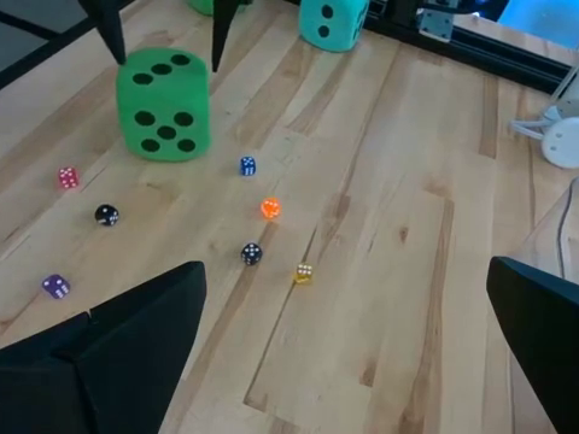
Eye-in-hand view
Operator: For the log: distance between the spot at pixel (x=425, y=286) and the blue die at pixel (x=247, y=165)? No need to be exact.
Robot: 21 cm
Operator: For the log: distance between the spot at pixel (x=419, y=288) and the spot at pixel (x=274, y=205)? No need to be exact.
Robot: 15 cm
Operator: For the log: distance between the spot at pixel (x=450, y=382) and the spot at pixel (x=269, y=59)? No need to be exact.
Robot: 44 cm
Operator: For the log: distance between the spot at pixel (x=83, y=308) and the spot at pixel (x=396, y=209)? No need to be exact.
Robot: 29 cm
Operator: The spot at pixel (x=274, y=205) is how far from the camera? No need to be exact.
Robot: 37 cm
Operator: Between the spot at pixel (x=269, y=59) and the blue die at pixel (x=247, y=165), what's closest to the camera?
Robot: The blue die at pixel (x=247, y=165)
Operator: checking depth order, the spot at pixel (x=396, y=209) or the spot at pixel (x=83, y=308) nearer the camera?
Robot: The spot at pixel (x=83, y=308)
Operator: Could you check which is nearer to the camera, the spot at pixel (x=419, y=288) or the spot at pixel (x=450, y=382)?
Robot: The spot at pixel (x=450, y=382)
